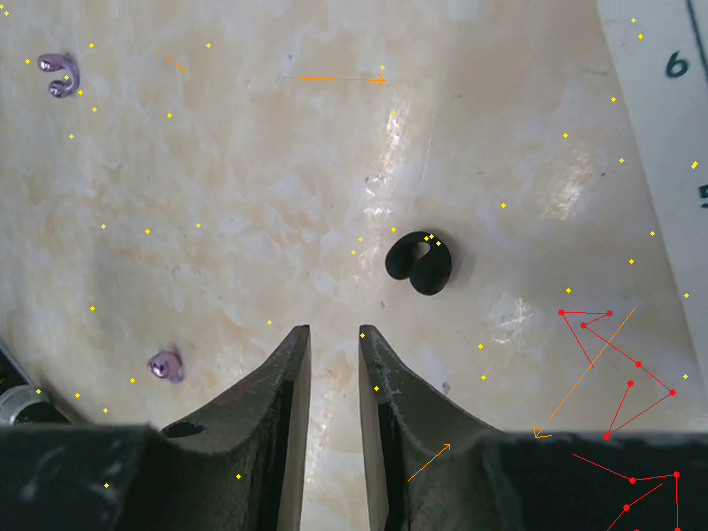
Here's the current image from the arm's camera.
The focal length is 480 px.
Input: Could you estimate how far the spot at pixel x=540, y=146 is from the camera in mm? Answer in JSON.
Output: {"answer_mm": 158}
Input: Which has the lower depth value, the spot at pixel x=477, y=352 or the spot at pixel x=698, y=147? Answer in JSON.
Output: {"answer": "spot at pixel x=698, y=147"}
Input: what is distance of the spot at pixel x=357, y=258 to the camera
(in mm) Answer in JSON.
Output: {"answer_mm": 214}
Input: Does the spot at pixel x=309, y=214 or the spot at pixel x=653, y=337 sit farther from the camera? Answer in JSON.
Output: {"answer": "spot at pixel x=309, y=214"}
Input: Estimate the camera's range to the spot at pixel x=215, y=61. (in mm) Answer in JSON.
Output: {"answer_mm": 242}
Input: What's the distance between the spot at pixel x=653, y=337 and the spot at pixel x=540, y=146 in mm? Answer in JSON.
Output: {"answer_mm": 71}
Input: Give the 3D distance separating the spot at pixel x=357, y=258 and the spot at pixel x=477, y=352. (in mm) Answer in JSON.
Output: {"answer_mm": 65}
